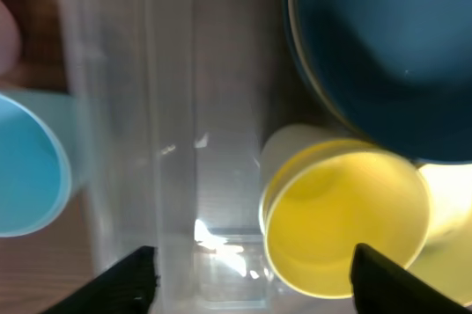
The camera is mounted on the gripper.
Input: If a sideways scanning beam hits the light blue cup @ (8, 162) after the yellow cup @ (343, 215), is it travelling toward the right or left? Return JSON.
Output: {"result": "left"}
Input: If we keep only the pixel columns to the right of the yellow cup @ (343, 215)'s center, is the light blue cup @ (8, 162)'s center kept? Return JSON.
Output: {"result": "no"}
